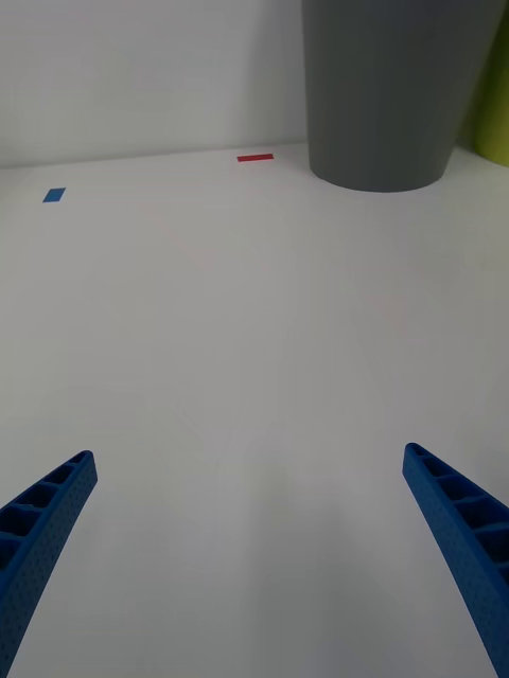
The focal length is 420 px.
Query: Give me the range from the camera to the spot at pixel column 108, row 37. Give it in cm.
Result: 46.6 centimetres
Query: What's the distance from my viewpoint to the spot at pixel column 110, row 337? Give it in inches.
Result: 11.6 inches
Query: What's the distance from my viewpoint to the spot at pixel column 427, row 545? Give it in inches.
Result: 7.1 inches
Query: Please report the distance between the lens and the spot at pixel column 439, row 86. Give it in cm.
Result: 37.0 centimetres
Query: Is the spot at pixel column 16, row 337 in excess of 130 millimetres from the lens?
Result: Yes
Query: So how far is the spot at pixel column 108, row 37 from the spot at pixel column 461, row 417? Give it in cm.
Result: 53.1 centimetres
